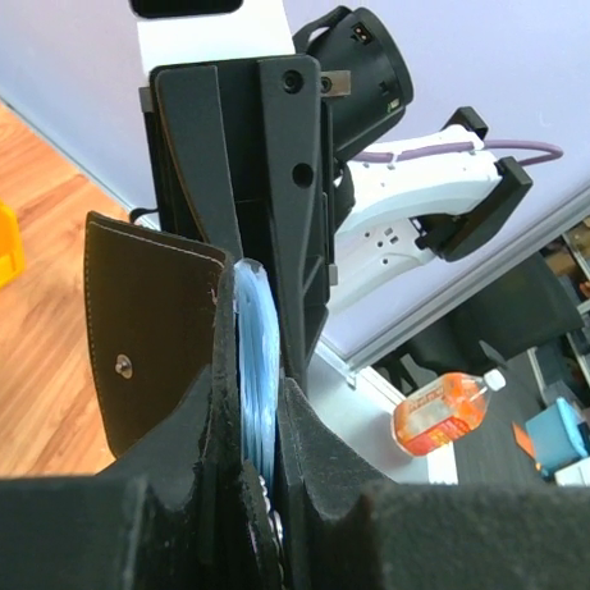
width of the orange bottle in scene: 0.098 m
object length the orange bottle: 0.209 m
